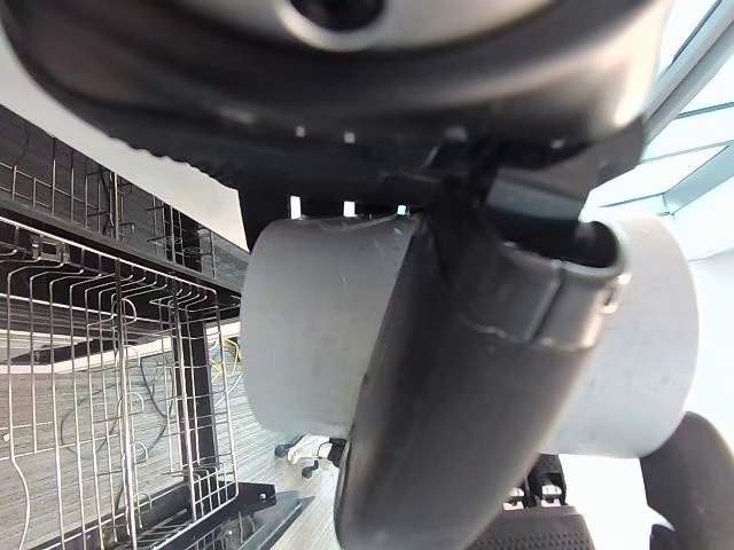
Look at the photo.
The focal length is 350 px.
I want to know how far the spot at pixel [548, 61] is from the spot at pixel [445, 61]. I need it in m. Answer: 0.013 meters.
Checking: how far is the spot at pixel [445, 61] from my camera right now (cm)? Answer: 4.5 centimeters.
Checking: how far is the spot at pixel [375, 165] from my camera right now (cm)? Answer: 6.0 centimeters.
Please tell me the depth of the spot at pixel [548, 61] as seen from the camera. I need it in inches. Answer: 1.8 inches.
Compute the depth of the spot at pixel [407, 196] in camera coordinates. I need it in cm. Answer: 7.4 centimeters.
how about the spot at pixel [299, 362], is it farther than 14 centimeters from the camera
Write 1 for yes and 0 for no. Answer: 0
